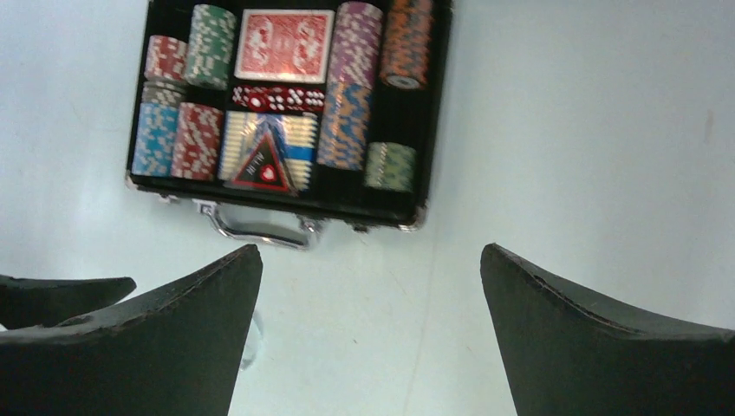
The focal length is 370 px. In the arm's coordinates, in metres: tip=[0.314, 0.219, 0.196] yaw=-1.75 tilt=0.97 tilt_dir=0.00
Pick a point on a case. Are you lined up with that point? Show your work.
Case: pixel (338, 198)
Where the gripper would land if it went straight down: (425, 240)
Gap right in the picture ≈ -0.070 m
Gap up in the picture ≈ 0.036 m
Picture right, in the arm's axes = (cos(yaw), sin(yaw)) = (cos(-1.75), sin(-1.75)) = (-0.178, -0.984)
Picture up, in the arm's axes = (-sin(yaw), cos(yaw)) = (0.984, -0.178)
Move = gap right × picture right + gap up × picture up = -0.070 × (-0.178, -0.984) + 0.036 × (0.984, -0.178) = (0.048, 0.062) m
Target = tip + move = (0.314, 0.219) + (0.048, 0.062) = (0.362, 0.281) m
Distance to move = √(0.048² + 0.062²) = 0.078 m
Lined up (within 0.02 m)? 0.078 ≥ 0.02, so no
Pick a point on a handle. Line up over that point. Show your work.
Handle: pixel (258, 233)
Where the gripper would land if it went straight down: (425, 240)
Gap right in the picture ≈ -0.163 m
Gap up in the picture ≈ 0.007 m
Picture right, in the arm's axes = (cos(yaw), sin(yaw)) = (cos(-1.75), sin(-1.75)) = (-0.178, -0.984)
Picture up, in the arm's axes = (-sin(yaw), cos(yaw)) = (0.984, -0.178)
Move = gap right × picture right + gap up × picture up = -0.163 × (-0.178, -0.984) + 0.007 × (0.984, -0.178) = (0.036, 0.159) m
Target = tip + move = (0.314, 0.219) + (0.036, 0.159) = (0.350, 0.378) m
Distance to move = √(0.036² + 0.159²) = 0.163 m
Lined up before moving (within 0.02 m)? 0.163 ≥ 0.02, so no
